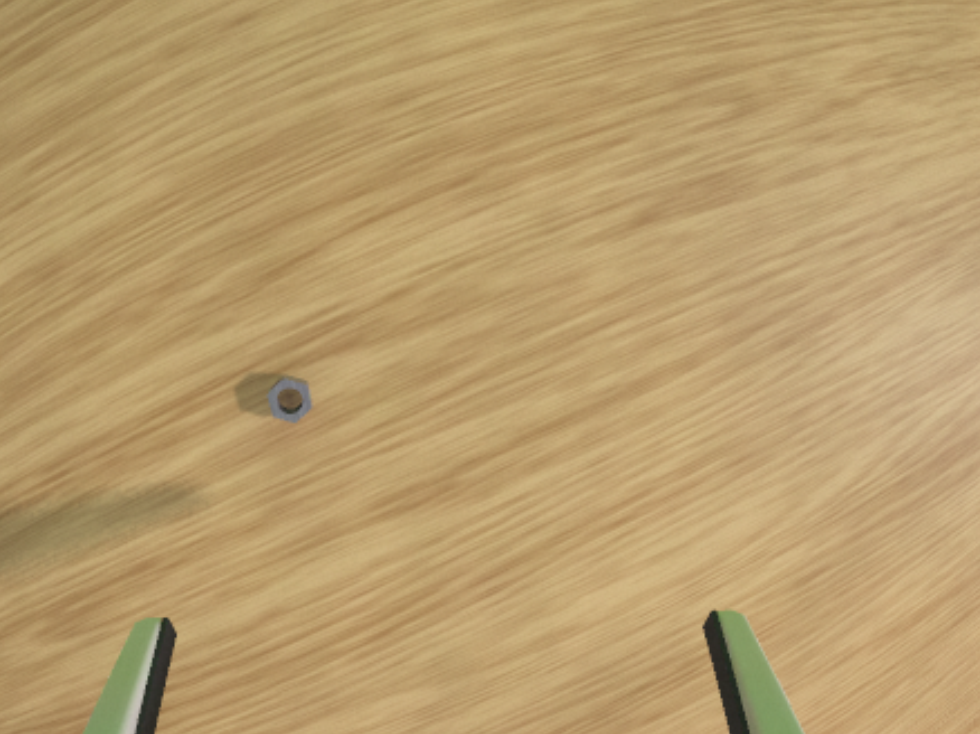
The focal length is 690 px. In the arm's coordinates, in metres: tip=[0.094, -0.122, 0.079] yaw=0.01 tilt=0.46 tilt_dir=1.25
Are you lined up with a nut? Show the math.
Nut: at (283, 410)
Where the gripper would land: (404, 514)
Gap right in the picture ≈ -0.028 m
Gap up in the picture ≈ 0.030 m
Picture right, in the arm's axes = (cos(yaw), sin(yaw)) = (cos(0.01), sin(0.01)) = (1.000, 0.010)
Picture up, in the arm's axes = (-sin(yaw), cos(yaw)) = (-0.010, 1.000)
Move = gap right * picture right + gap up * picture up = -0.028 * (1.000, 0.010) + 0.030 * (-0.010, 1.000) = (-0.028, 0.030) m
Goal = tip + move = (0.094, -0.122) + (-0.028, 0.030) = (0.066, -0.092) m
Length of the move = sqrt((-0.028)^2 + 0.030^2) = 0.041 m
Lined up (within 0.02 m)? 0.041 >= 0.02, so no
